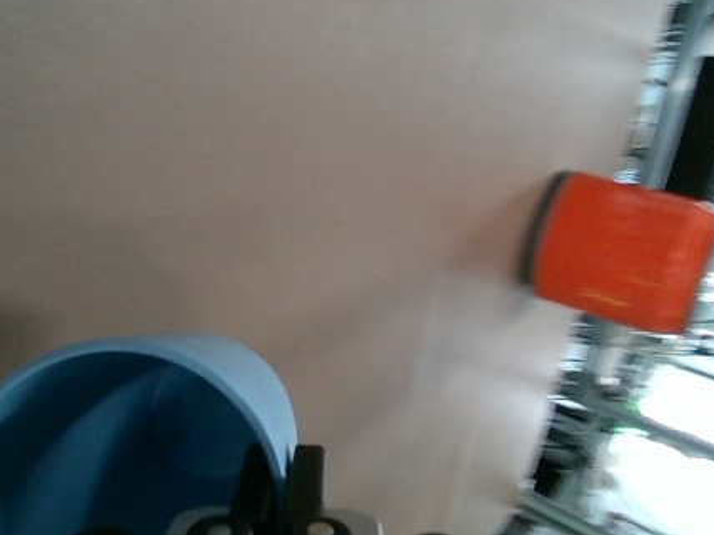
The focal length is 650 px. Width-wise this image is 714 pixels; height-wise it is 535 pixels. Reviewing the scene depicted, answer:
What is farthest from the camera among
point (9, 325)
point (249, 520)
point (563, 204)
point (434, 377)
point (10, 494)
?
point (563, 204)

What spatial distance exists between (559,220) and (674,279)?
148 mm

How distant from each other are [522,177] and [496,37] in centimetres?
21.7

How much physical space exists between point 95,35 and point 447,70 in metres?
0.32

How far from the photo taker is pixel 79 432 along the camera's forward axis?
7.53 inches

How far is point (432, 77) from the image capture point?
48.7 cm

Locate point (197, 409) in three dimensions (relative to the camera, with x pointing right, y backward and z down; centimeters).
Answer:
(-5.9, -23.8, 5.3)

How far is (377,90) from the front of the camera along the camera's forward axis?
0.43m

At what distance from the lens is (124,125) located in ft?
0.87

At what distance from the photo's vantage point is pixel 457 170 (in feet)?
1.91

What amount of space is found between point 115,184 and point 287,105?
0.12m

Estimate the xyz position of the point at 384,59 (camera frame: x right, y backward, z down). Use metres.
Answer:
(0.018, -0.423, -0.136)

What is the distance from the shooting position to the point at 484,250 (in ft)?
2.33

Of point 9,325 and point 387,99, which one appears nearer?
point 9,325

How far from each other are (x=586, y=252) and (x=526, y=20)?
314mm

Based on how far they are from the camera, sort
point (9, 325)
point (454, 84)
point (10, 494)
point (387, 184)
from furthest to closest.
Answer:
1. point (454, 84)
2. point (387, 184)
3. point (9, 325)
4. point (10, 494)

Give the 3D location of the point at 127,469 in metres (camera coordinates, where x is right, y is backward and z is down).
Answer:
(-0.076, -0.210, 0.067)

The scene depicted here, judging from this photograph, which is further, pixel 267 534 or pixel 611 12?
pixel 611 12

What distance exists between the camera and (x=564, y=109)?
2.643 feet

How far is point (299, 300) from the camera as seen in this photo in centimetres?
42.4

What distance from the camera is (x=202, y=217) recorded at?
12.72 inches

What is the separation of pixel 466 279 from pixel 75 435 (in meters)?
0.54

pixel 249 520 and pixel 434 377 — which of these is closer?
pixel 249 520
